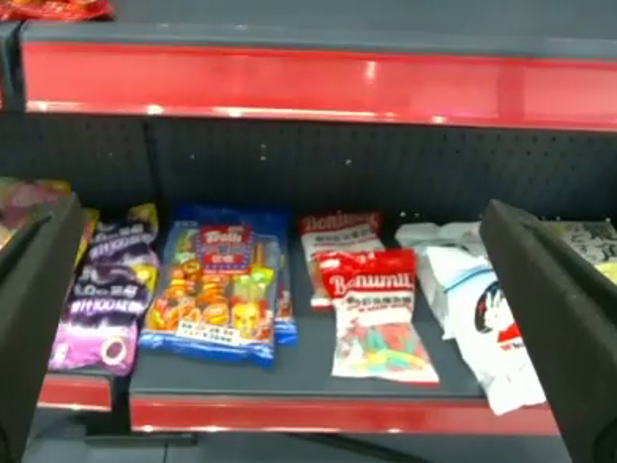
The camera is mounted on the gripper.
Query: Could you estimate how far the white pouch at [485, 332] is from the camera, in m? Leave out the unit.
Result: 0.564
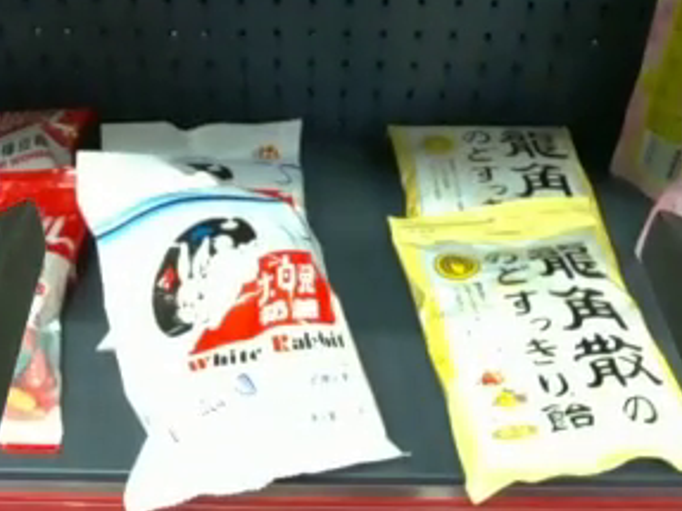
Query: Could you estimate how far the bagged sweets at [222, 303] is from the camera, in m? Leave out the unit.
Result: 0.355
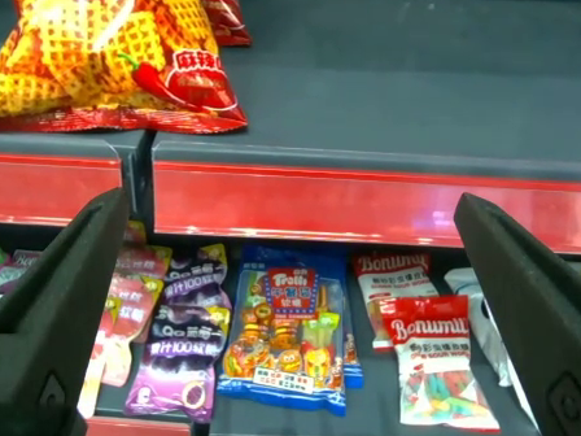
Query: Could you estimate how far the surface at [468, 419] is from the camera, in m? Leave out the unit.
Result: 0.471
